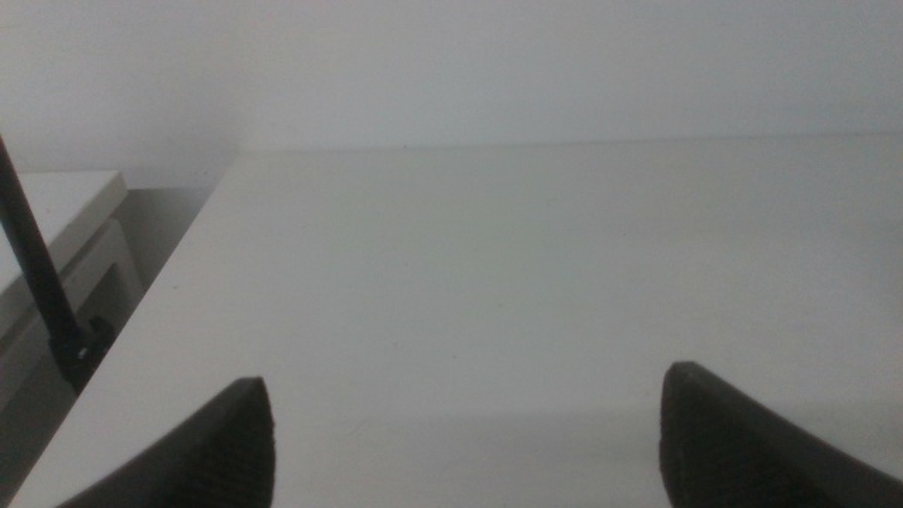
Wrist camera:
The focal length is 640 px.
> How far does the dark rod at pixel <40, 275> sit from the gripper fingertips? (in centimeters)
38.9 cm
